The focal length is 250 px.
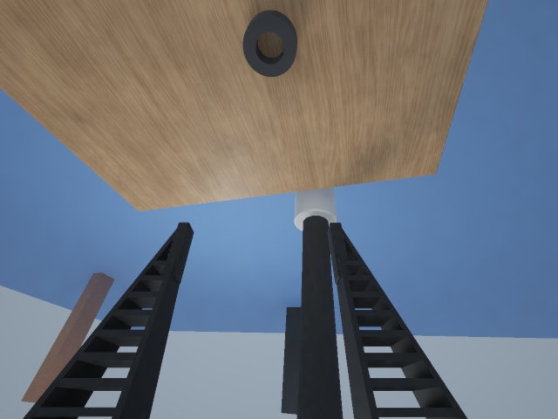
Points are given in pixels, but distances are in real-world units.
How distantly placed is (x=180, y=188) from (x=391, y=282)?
2.352 metres

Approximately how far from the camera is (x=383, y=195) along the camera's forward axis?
141.6cm

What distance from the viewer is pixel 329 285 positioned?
0.409 metres

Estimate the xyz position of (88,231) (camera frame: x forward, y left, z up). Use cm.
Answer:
(200.1, 154.4, -18.0)

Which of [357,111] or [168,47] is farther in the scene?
[357,111]

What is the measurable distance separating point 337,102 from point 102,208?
6.285 ft

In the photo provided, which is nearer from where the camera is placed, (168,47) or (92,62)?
(168,47)

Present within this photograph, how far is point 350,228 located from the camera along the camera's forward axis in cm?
169.6

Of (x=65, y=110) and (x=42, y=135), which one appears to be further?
(x=42, y=135)

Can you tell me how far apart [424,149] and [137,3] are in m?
0.418

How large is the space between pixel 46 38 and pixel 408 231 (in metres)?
1.840

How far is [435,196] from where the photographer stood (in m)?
1.396

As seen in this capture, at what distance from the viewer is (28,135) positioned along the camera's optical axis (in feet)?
4.143

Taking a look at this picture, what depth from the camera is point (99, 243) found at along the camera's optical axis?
214.4cm

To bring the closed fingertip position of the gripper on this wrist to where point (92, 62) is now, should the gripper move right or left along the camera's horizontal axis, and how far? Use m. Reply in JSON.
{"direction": "left", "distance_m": 0.230}

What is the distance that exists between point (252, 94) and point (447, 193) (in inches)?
55.83

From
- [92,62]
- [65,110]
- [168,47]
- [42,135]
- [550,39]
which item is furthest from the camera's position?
[42,135]

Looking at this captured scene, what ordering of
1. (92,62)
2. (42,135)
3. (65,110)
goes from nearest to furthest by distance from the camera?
(92,62) < (65,110) < (42,135)

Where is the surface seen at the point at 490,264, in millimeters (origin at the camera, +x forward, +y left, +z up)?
(1939, -1661, -428)

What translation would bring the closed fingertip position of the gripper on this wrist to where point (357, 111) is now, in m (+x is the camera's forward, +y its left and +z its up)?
(0.213, -0.120, 0.146)

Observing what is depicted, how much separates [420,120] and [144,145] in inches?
17.09

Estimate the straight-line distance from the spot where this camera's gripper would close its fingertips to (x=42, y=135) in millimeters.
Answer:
1685

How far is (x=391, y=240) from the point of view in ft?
5.838

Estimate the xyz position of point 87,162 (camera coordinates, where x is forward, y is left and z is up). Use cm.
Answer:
(46.1, 35.8, 8.7)

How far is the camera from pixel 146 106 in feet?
1.188

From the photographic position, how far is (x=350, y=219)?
5.312ft
